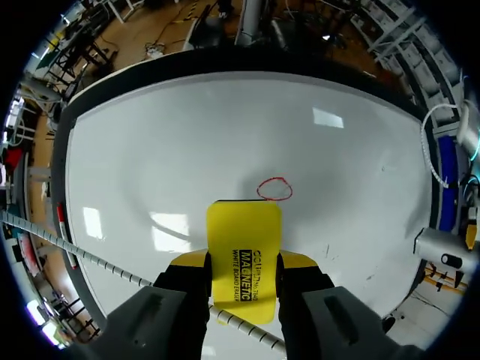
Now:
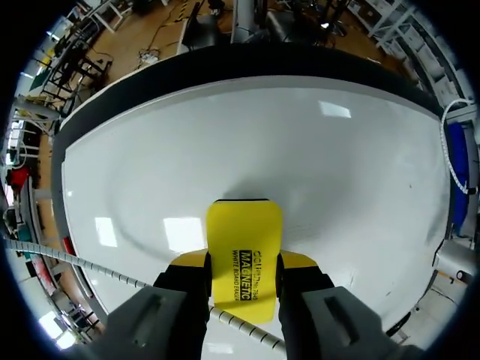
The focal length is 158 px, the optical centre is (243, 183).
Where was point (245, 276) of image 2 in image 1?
moved
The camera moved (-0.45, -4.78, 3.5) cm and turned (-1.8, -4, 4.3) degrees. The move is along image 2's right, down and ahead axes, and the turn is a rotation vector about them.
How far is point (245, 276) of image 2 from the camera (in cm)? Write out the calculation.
In image 1: it moved, so can't triangulate
Depth ≈ 8.7 cm
